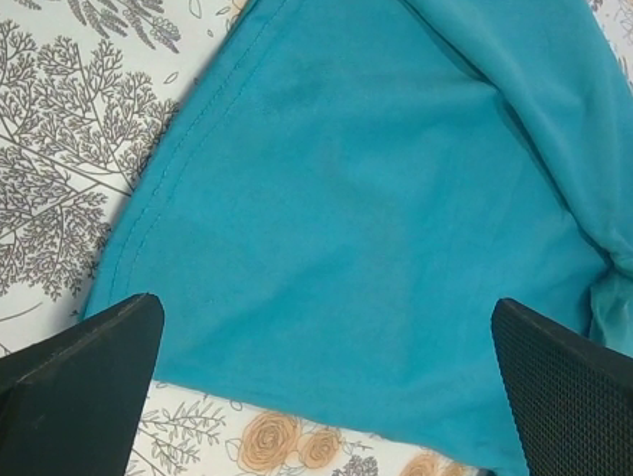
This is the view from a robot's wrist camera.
what is distance of pixel (12, 170) to the camera ~21.5 centimeters
Looking from the camera, how much further away is pixel (505, 110) than pixel (103, 382)? ~23.8 centimeters
Pixel (219, 419) or pixel (127, 77), which one's closer? pixel (127, 77)
how far away is pixel (248, 51) from the camera in this shot ~25.5 centimeters
please estimate depth for pixel (619, 332) ~48.9 centimeters
Can you estimate how far pixel (127, 77) is from pixel (12, 170)? ~5.8 centimeters
